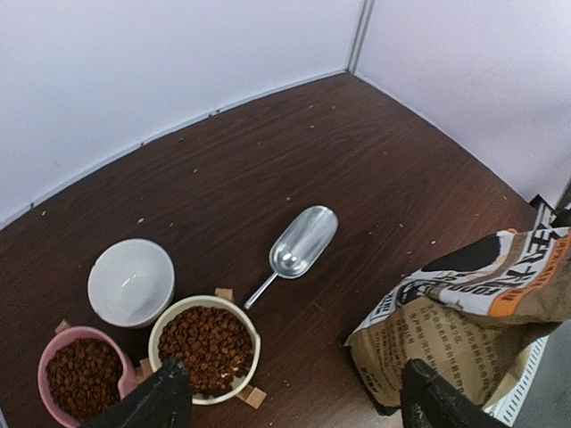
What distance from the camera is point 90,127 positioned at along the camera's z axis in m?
0.46

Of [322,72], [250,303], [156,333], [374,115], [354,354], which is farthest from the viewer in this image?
[322,72]

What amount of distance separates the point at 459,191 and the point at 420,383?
0.63 m

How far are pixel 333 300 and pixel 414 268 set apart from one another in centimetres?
15.3

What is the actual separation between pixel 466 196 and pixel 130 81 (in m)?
0.73

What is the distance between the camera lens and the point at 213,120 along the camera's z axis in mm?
623

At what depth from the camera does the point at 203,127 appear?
23.88 inches

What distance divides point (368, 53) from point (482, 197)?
1.864 ft

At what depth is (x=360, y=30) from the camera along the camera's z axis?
785 millimetres

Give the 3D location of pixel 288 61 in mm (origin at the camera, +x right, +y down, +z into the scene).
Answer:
(-13, -426, 713)

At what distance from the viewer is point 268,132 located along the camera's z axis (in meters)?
0.62

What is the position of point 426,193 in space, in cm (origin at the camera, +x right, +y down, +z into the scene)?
(27.2, -6.0, 57.4)

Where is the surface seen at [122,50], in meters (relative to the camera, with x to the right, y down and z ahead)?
(-0.301, -0.305, 0.411)

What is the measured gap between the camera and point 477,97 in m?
0.66

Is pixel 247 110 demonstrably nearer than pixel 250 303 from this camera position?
No

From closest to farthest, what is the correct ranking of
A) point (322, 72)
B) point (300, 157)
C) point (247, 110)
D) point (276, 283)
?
point (276, 283), point (300, 157), point (247, 110), point (322, 72)

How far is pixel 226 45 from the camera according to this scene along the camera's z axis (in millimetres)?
560

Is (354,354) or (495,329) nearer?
(495,329)

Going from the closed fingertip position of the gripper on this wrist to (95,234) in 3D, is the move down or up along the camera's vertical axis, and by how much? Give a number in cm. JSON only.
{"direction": "up", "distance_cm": 3.5}

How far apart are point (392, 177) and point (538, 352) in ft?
1.49

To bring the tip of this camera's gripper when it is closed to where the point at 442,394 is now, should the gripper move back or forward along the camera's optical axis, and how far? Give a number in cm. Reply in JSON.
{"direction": "back", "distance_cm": 2.7}

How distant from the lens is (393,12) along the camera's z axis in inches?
27.03

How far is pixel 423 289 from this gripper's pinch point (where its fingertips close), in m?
0.19

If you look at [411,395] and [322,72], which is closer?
[411,395]

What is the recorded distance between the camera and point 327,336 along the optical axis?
0.38 m

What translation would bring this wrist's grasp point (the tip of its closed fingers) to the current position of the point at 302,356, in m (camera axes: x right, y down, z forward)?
(0.011, 0.119, 0.270)

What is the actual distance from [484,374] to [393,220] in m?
0.35
